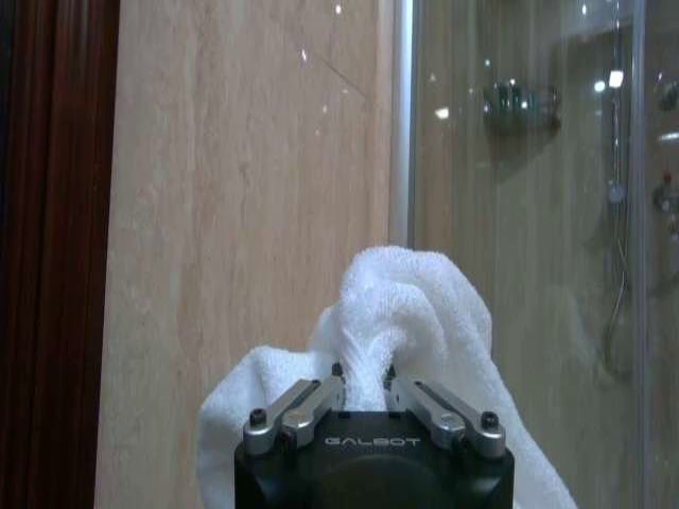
Verify: the spot at (108, 362) has smaller depth from the camera than the spot at (324, 41). Yes or no?
yes
Compare the spot at (617, 188) with the spot at (465, 103): which one is closer to the camera?
the spot at (617, 188)
Q: distance between the spot at (308, 143) and the spot at (617, 188)?
approximately 47.2 centimeters
Which lies at the greater depth: the spot at (481, 445) or the spot at (654, 318)?
the spot at (654, 318)
For this image, is the spot at (308, 143) less than 70 centimeters away from the camera? Yes or no?
yes
Find the real distance, not the image one, between the spot at (108, 362) and the spot at (324, 41).
approximately 45.6 centimeters
